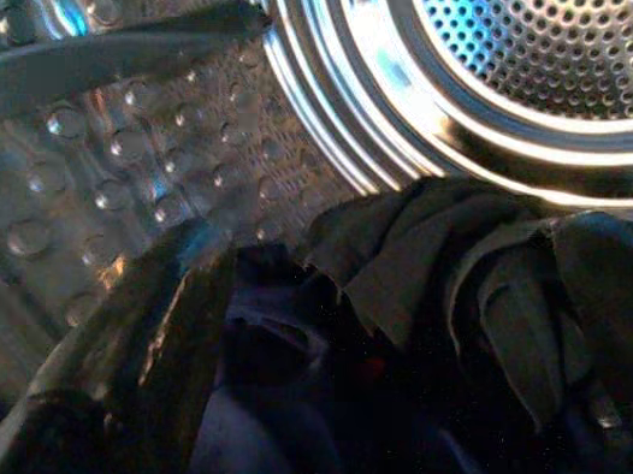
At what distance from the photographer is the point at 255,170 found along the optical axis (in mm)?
449

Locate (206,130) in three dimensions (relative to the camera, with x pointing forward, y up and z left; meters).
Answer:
(0.415, 0.091, 0.093)

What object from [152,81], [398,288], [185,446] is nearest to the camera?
[185,446]

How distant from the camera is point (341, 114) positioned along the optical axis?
483 millimetres

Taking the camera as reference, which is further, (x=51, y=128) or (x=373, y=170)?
(x=373, y=170)

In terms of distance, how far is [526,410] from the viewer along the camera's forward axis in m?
0.188

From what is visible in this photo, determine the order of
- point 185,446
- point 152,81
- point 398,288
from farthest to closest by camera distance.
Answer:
point 152,81, point 398,288, point 185,446

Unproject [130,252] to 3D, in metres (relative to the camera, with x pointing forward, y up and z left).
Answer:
(0.333, -0.010, 0.125)

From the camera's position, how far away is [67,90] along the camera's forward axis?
0.938 ft

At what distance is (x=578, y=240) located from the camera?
8.9cm

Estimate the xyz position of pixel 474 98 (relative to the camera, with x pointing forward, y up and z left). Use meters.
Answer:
(0.465, 0.135, -0.155)

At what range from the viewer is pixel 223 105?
430 mm

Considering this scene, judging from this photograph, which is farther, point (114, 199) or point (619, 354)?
point (114, 199)

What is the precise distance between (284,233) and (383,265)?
193 millimetres

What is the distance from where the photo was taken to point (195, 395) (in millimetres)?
75

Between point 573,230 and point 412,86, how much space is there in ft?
1.376

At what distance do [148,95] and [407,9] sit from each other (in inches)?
10.17

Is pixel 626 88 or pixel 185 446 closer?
pixel 185 446

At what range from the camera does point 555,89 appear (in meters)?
0.422

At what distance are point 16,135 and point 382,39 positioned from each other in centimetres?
33.1

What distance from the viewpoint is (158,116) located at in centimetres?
37.5

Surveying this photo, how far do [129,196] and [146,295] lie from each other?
11.70 inches

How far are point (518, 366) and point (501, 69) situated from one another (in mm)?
345
